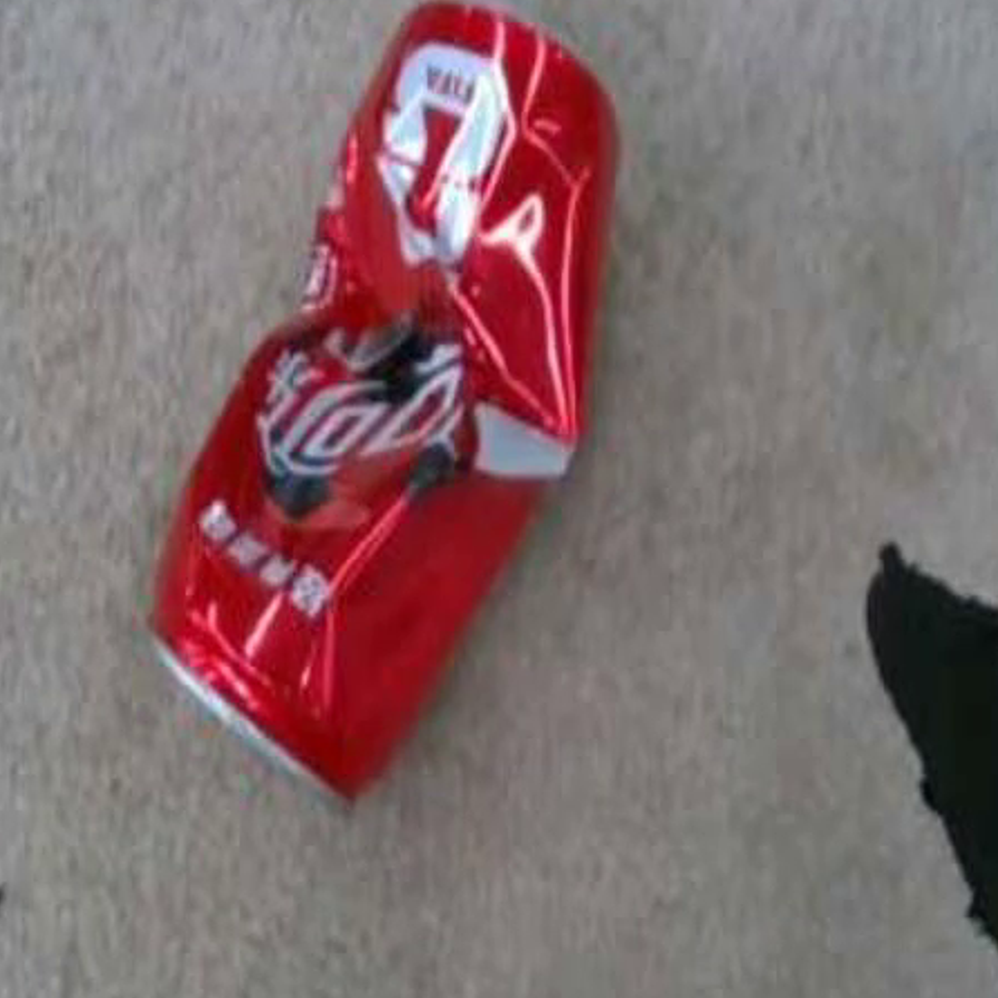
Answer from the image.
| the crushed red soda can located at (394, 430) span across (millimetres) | 62 |
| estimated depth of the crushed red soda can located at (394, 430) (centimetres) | 21.1 |
